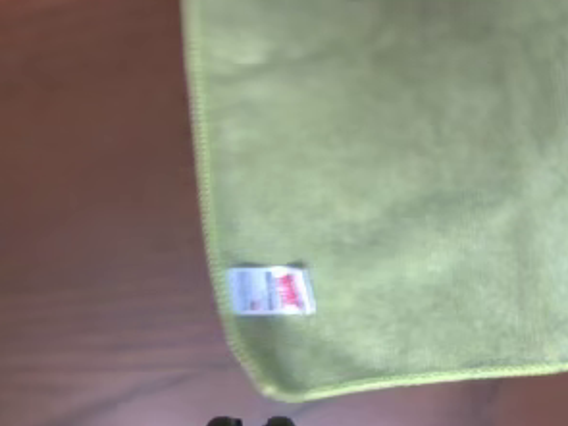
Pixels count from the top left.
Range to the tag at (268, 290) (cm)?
28.0
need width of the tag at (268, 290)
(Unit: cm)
2.2
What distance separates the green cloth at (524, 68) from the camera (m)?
0.268
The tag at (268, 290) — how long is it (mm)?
36
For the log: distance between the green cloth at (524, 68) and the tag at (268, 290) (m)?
0.146
